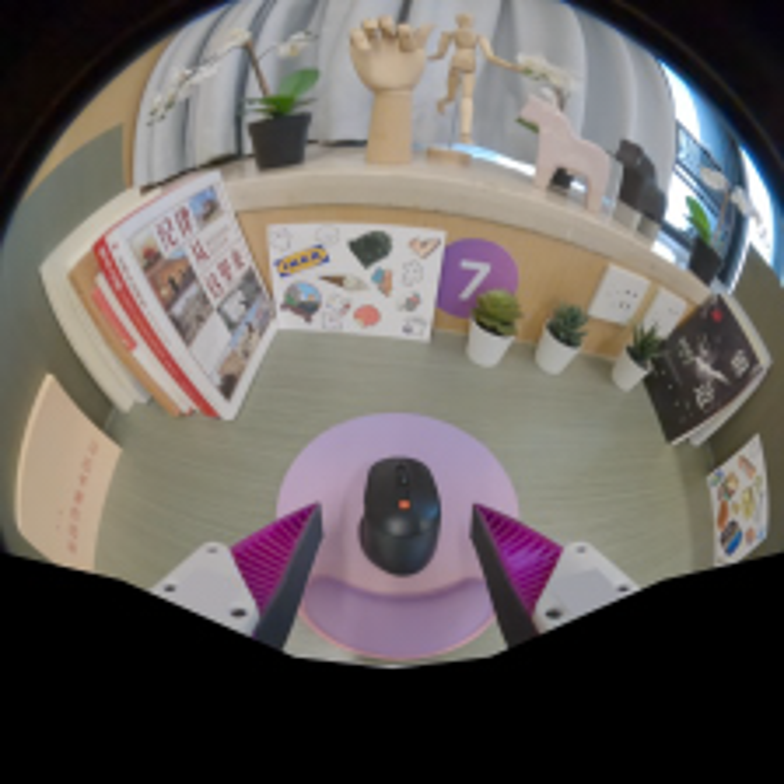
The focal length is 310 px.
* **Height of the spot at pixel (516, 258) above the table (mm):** 131
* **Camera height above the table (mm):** 283
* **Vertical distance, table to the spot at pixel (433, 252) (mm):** 123
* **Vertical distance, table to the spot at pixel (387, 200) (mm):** 182
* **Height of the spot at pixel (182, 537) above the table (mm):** 0
